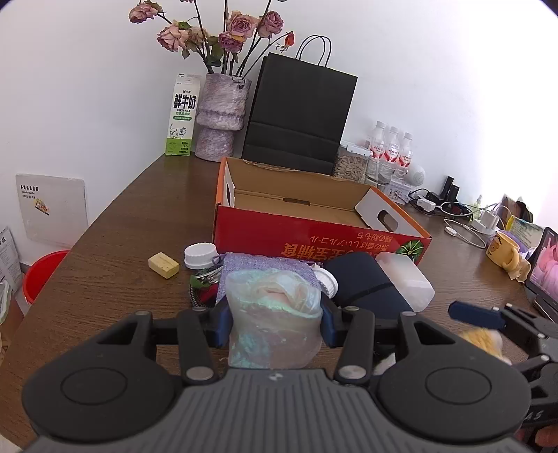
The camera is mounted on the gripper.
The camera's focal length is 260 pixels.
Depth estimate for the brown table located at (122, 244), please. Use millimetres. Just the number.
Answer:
298
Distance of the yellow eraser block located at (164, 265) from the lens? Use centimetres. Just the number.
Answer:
26.8
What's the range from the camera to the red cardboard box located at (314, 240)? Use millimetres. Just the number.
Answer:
327
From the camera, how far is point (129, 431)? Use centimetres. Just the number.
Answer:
3.4
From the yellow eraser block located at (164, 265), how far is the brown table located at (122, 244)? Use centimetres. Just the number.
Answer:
8.5
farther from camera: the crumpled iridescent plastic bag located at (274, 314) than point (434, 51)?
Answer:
Nope.
